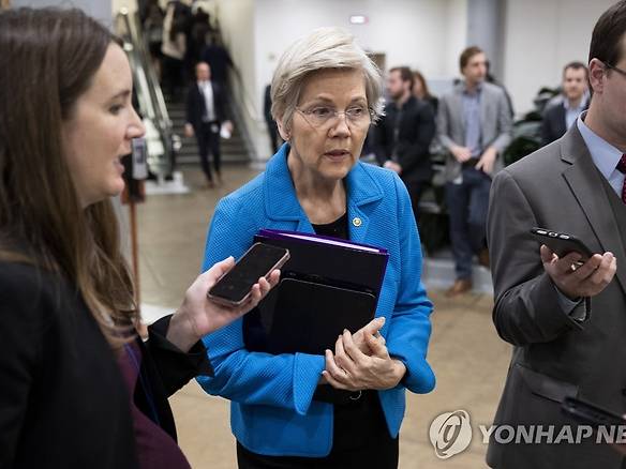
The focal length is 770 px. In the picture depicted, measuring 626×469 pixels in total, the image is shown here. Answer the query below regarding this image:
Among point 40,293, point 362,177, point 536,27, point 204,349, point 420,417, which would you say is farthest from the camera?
point 536,27

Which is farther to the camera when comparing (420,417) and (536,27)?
(536,27)

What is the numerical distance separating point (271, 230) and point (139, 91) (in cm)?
1309

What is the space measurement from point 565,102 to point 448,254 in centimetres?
169

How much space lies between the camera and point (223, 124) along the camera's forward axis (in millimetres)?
12513

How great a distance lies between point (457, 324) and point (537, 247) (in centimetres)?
397

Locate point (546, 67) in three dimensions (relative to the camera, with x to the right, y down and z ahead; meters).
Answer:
(3.96, -2.83, 13.06)

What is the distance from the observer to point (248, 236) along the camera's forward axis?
1866mm

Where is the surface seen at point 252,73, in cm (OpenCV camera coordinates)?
(-122, -324, 1556)

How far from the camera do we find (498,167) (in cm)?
648

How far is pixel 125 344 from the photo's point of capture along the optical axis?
1.39 m

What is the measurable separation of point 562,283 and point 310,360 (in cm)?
59

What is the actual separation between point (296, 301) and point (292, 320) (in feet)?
0.18

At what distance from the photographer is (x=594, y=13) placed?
40.4 feet

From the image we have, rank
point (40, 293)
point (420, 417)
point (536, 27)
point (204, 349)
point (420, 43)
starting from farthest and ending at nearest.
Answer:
point (420, 43) > point (536, 27) > point (420, 417) > point (204, 349) > point (40, 293)

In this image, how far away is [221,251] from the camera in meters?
1.85

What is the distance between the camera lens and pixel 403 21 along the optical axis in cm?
1609

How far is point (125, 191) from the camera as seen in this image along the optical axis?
5.46m

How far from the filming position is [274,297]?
176 centimetres

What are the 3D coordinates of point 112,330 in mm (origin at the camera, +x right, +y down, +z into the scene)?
(-326, 156, 1261)

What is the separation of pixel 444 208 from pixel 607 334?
207 inches

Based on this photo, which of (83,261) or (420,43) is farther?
(420,43)

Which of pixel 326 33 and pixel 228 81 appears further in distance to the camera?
pixel 228 81
